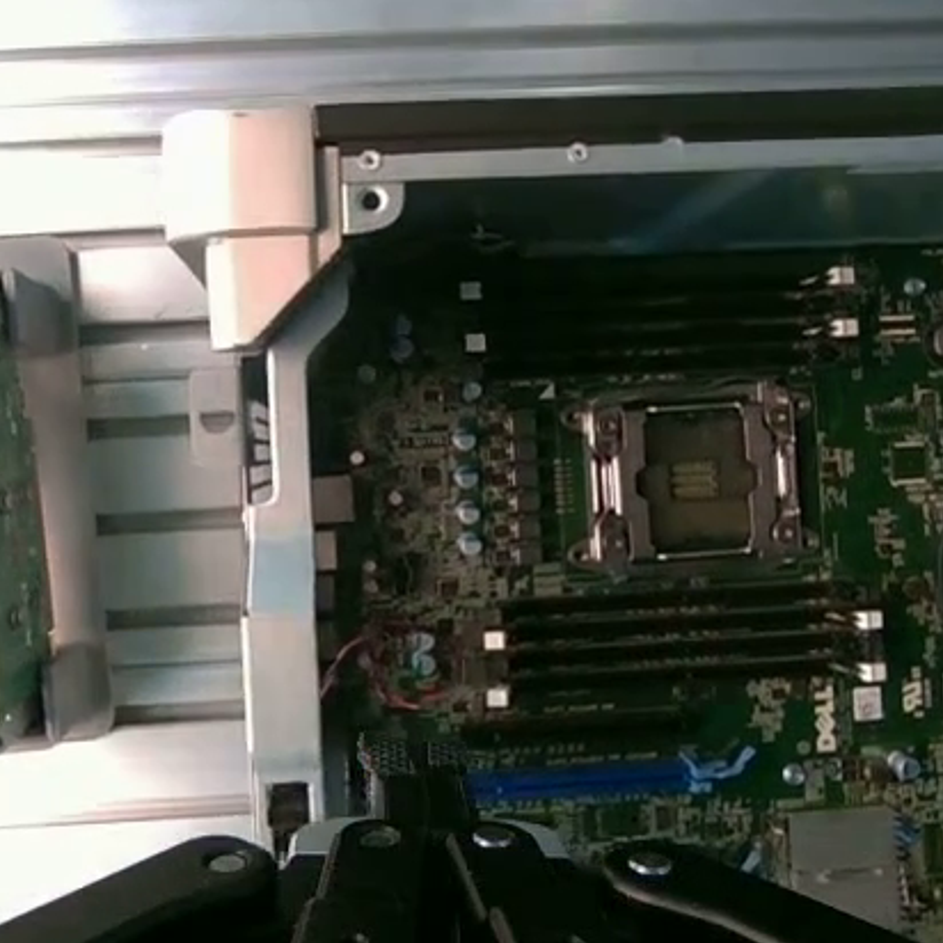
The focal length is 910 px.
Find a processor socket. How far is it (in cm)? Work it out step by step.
Position in the image: (692, 470)
Edges: (588, 484), (796, 469)
Size in pixels = √((796 − 588)² + (484 − 469)²) = 209 px
True size ≈ 8.5 cm
Distance from the camera = focal length × true size ÷ size in pixels = 910 × 8.5 ÷ 209 = 37.0 cm
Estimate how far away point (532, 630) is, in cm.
35.8
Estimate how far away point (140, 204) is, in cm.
38.3
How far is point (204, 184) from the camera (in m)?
0.213
